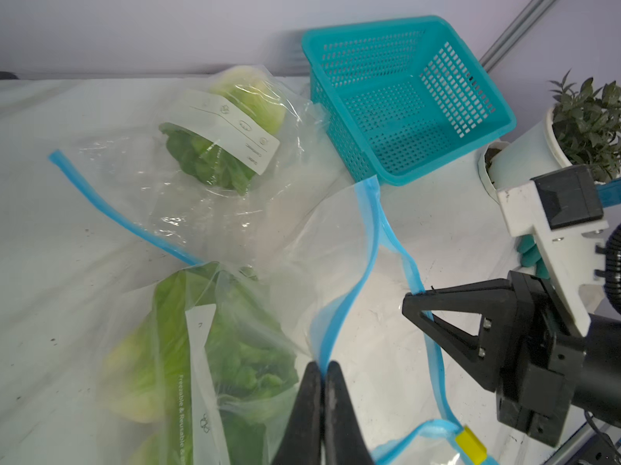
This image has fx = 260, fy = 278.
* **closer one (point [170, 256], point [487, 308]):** Point [487, 308]
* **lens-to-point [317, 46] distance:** 42cm
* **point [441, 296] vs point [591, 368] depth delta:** 6cm
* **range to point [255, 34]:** 43cm
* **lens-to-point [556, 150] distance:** 40cm
